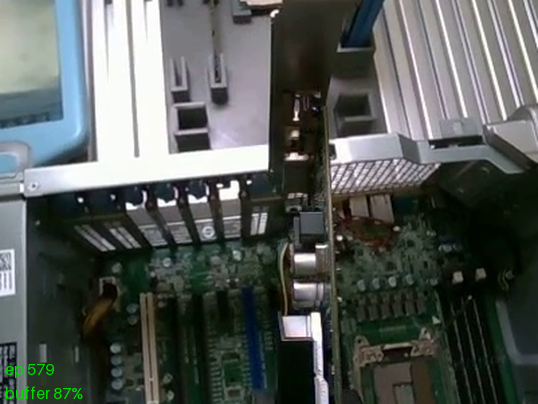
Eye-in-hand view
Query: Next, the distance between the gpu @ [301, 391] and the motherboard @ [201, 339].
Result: Approximately 325 mm.
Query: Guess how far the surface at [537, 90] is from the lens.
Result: Approximately 532 mm.
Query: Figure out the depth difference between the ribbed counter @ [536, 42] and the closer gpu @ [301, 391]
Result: Approximately 438 mm.
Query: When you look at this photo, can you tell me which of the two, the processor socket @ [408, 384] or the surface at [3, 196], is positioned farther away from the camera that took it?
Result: The processor socket @ [408, 384].
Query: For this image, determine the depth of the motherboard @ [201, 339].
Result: Approximately 424 mm.
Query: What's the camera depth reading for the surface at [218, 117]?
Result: Approximately 498 mm.
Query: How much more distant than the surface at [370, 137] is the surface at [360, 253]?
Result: Approximately 133 mm.
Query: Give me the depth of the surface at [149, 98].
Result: Approximately 508 mm.
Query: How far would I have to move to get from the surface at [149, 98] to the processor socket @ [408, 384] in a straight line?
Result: Approximately 346 mm.
